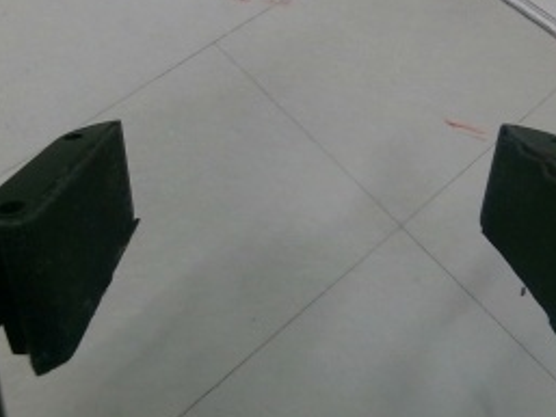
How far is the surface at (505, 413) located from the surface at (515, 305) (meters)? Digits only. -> 0.028
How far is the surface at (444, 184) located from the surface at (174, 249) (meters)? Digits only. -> 0.084
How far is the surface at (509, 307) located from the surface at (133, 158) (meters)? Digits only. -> 0.119
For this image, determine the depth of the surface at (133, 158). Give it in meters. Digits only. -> 0.148
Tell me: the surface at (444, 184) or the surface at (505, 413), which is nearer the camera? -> surface at (505, 413)
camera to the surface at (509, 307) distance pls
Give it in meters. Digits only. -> 0.129
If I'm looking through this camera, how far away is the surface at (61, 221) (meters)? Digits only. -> 0.075
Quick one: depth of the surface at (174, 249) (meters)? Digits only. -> 0.136
